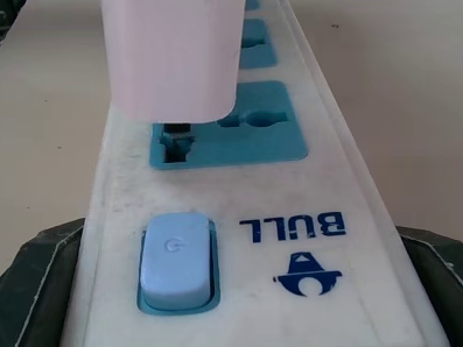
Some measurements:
- How wide does the blue switch measure?
- 1.0cm
